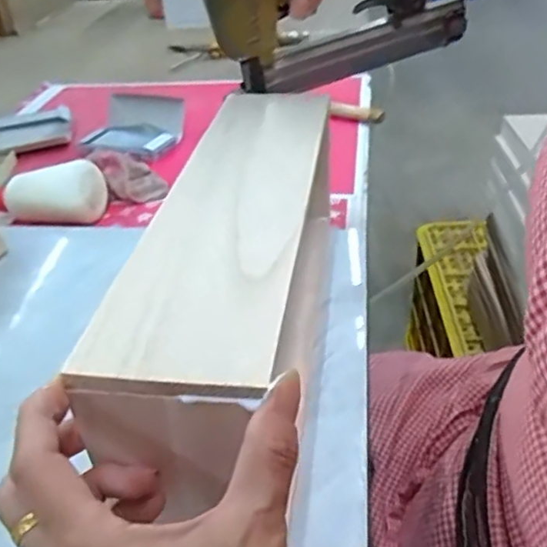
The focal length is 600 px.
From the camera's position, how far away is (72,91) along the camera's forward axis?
3.248 ft

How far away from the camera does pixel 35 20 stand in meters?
1.507

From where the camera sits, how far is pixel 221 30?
44.7 cm

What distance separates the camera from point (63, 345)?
0.459m

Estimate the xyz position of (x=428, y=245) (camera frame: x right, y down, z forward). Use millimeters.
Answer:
(326, -58, 1264)

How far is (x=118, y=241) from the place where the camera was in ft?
1.881

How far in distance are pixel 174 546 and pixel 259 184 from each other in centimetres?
23.6

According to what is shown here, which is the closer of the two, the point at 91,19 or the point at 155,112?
the point at 155,112

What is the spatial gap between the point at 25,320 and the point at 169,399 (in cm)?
28.4

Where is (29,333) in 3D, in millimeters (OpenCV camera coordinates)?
(-190, 47, 467)

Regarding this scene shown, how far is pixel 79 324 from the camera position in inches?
18.94

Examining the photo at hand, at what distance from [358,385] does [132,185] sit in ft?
1.288

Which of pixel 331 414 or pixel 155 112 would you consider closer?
pixel 331 414

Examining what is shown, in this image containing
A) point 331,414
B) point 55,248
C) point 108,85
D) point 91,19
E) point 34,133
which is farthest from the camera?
point 91,19

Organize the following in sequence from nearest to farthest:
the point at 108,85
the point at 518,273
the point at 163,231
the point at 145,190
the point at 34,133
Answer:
1. the point at 163,231
2. the point at 145,190
3. the point at 518,273
4. the point at 34,133
5. the point at 108,85

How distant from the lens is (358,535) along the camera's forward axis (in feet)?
1.043

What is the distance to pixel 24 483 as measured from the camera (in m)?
0.220

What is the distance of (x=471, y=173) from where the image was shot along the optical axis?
2251mm

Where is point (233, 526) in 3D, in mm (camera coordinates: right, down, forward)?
(-14, 91, 215)

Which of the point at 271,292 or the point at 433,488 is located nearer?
the point at 271,292

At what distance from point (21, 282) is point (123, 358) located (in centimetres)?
31.6

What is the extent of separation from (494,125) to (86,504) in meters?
2.450

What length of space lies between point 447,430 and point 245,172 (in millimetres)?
242
